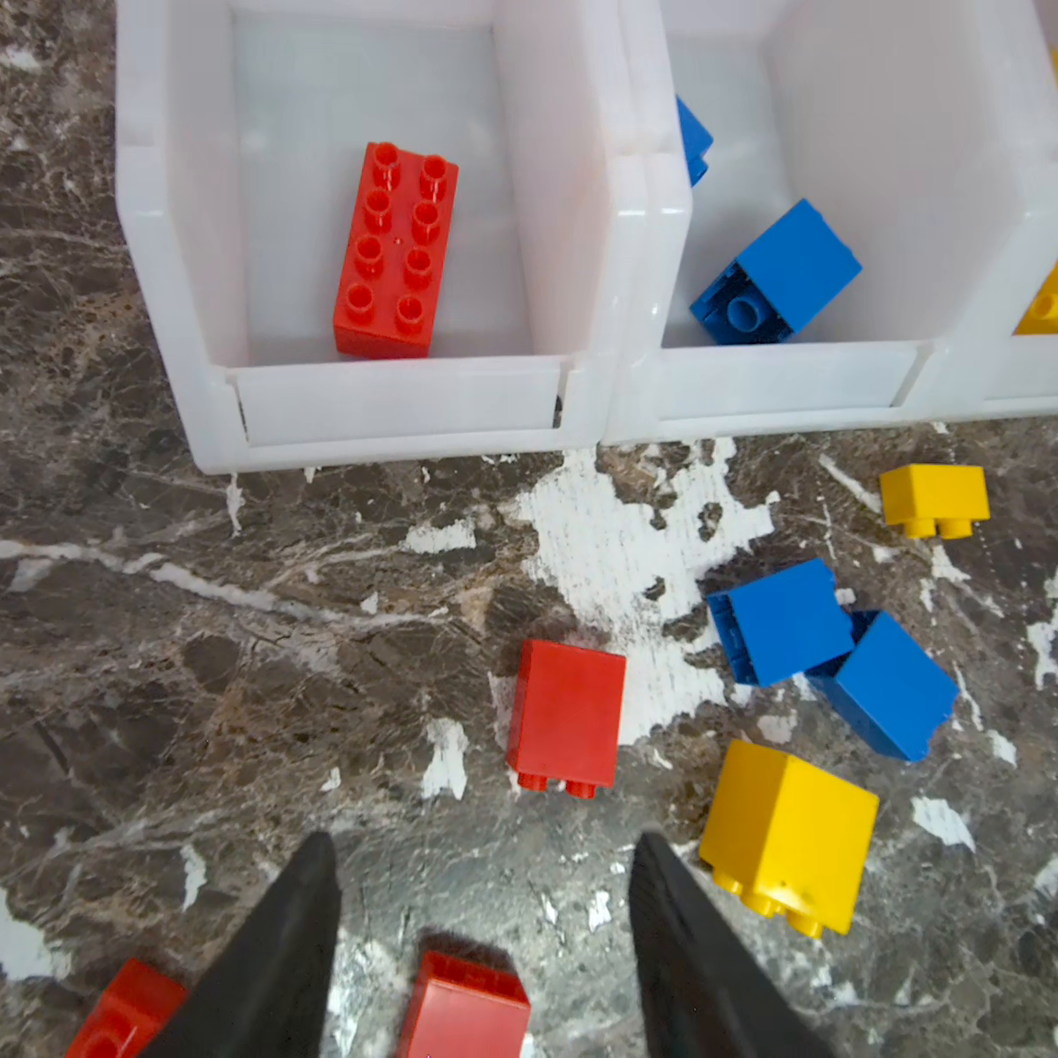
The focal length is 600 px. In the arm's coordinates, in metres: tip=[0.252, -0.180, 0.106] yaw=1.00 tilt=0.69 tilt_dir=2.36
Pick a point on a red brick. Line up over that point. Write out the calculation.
Red brick: at (461, 1003)
Spot straight below the gripper: (422, 763)
Error right in the image ≈ 0.011 m
Error up in the image ≈ -0.058 m
Image right, in the arm's axes = (cos(yaw), sin(yaw)) = (cos(1.00), sin(1.00)) = (0.540, 0.841)
Image up, in the arm's axes = (-sin(yaw), cos(yaw)) = (-0.841, 0.540)
Move = error right · image right + error up · image up = 0.011 · (0.540, 0.841) + (-0.058) · (-0.841, 0.540) = (0.055, -0.022) m
Target = tip + move = (0.252, -0.180) + (0.055, -0.022) = (0.307, -0.202) m
Length of the move = √(0.055² + (-0.022)²) = 0.059 m
Lined up before moving (within 0.02 m)? 0.059 ≥ 0.02, so no
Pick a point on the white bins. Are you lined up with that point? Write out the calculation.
White bins: at (398, 408)
Spot straight below the gripper: (422, 763)
Error right in the image ≈ -0.012 m
Error up in the image ≈ 0.096 m
Image right, in the arm's axes = (cos(yaw), sin(yaw)) = (cos(1.00), sin(1.00)) = (0.540, 0.841)
Image up, in the arm's axes = (-sin(yaw), cos(yaw)) = (-0.841, 0.540)
Move = error right · image right + error up · image up = -0.012 · (0.540, 0.841) + 0.096 · (-0.841, 0.540) = (-0.087, 0.042) m
Target = tip + move = (0.252, -0.180) + (-0.087, 0.042) = (0.165, -0.138) m
Length of the move = √((-0.087)² + 0.042²) = 0.097 m
Lined up (within 0.02 m)? 0.097 ≥ 0.02, so no
